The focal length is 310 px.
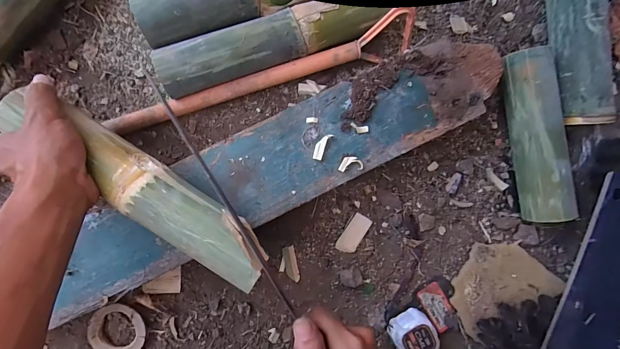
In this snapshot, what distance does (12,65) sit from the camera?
1.263 feet

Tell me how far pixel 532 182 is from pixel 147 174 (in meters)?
0.466

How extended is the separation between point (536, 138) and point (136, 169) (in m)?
0.476

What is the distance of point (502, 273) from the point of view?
0.455 meters

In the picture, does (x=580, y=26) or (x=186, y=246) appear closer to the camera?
(x=186, y=246)

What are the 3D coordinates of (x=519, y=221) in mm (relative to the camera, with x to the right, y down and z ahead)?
(299, 67, 453)

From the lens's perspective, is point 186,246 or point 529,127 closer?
point 186,246

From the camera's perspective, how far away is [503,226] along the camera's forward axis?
0.454 m

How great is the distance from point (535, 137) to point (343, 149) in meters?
0.254

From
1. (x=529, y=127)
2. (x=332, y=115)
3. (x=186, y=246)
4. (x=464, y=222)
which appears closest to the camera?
(x=186, y=246)

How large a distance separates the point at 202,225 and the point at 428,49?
1.109 feet

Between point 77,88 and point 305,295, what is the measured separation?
416 millimetres

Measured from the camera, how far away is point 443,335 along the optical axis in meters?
0.456

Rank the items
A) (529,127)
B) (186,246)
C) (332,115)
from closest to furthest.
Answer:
(186,246) → (332,115) → (529,127)

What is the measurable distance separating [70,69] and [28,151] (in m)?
0.209

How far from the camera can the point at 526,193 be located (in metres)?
0.429

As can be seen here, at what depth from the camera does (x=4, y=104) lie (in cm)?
29.4

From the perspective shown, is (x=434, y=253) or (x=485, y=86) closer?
(x=485, y=86)

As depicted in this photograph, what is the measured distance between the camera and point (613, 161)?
0.431 meters

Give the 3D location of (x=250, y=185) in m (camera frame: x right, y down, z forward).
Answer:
(-0.070, 0.012, 0.362)

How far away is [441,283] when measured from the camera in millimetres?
455

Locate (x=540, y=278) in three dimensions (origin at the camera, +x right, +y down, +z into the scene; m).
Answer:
(0.328, 0.149, 0.453)

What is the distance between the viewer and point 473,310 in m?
0.452
